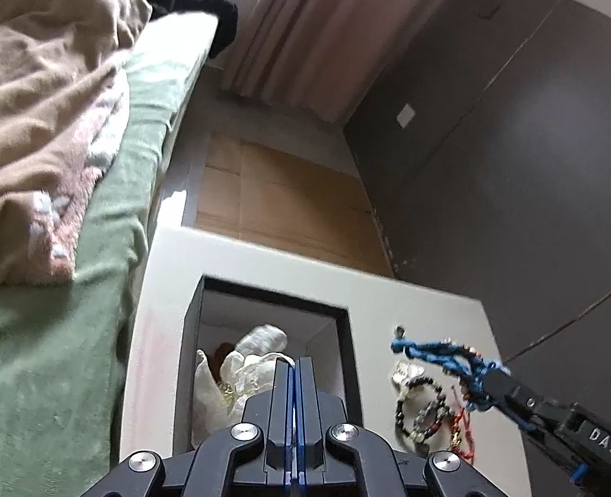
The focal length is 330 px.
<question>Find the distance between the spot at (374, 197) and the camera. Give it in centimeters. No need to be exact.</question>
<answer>133 cm</answer>
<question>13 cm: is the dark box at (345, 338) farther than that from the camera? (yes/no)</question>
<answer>Yes</answer>
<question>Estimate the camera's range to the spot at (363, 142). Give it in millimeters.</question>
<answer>1486 mm</answer>
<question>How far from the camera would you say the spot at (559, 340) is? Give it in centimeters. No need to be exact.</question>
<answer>55 cm</answer>
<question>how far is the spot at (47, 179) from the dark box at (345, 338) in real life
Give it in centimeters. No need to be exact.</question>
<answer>26 cm</answer>
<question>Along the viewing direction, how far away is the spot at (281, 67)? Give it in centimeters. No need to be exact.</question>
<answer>130 cm</answer>
